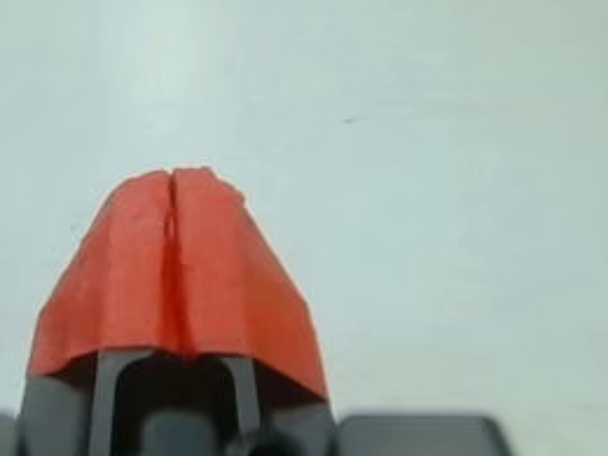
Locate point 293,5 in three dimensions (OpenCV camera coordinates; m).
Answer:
(-0.008, -0.144, 0.464)

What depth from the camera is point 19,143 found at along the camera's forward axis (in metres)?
0.299

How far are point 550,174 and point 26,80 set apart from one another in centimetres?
26.4

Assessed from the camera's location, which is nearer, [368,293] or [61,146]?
[368,293]

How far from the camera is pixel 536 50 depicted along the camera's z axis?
0.379 meters

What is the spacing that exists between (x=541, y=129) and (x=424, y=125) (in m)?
0.044

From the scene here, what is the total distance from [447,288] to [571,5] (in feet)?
0.943

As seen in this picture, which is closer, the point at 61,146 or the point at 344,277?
the point at 344,277

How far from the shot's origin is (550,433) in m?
0.166

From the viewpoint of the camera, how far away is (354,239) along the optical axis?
0.762 ft

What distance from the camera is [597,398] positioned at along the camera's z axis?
0.176 meters

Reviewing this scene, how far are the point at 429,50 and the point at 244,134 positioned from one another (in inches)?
5.19

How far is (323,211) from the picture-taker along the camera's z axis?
0.812 feet

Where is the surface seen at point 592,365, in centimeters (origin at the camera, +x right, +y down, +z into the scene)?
(6.9, 3.4, 18.6)

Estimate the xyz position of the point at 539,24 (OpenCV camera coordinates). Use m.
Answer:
(0.124, -0.109, 0.413)

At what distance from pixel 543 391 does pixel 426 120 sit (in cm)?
15.7

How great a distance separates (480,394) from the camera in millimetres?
175

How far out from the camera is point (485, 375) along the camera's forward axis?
0.593 ft

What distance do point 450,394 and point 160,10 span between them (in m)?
0.379

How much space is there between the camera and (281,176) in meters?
0.269
